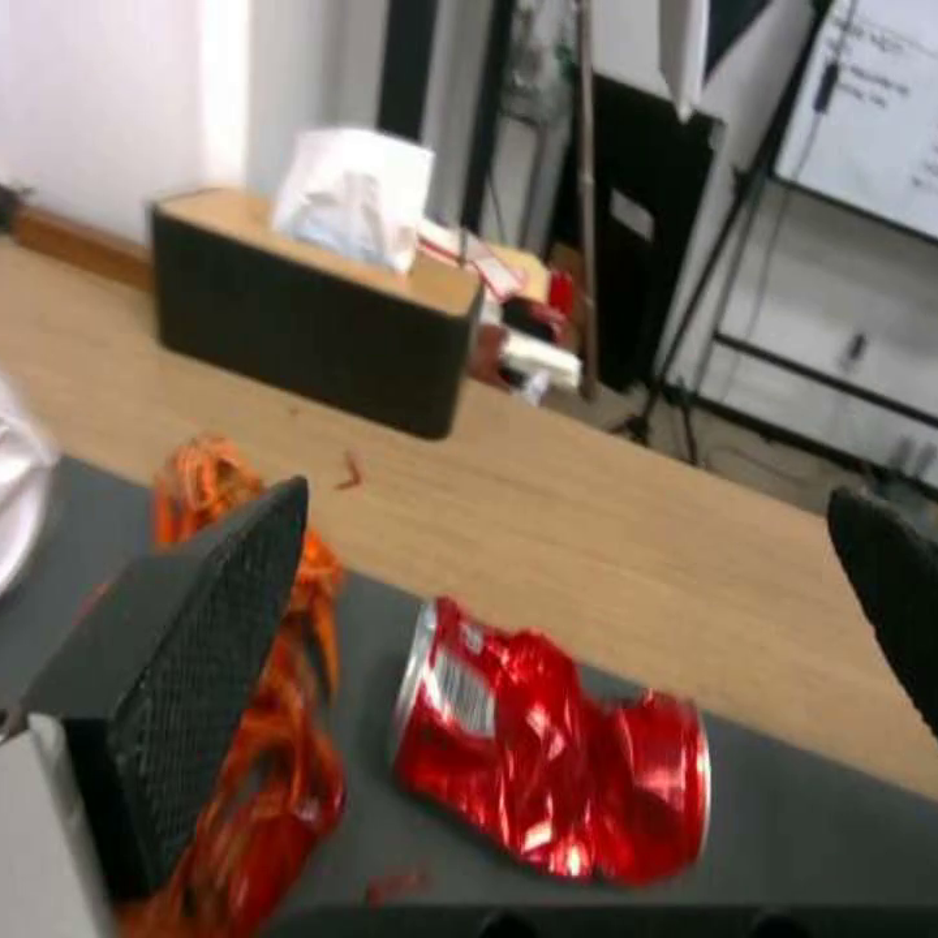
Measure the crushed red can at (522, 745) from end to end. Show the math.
Physical size ≈ 12.6 cm
Edges: (401, 689), (706, 830)
Size in the image = √((706 − 401)² + (830 − 689)²) = 336 px
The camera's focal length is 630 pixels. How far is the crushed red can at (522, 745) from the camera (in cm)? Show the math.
Depth = focal length × physical size ÷ size in the image = 630 × 12.6 ÷ 336 = 23.6 cm
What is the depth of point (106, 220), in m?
0.51
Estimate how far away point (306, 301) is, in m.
0.43
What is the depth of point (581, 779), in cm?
24.9
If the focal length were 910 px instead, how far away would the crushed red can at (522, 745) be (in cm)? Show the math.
Depth = focal length × physical size ÷ size in the image = 910 × 12.6 ÷ 336 = 34.1 cm
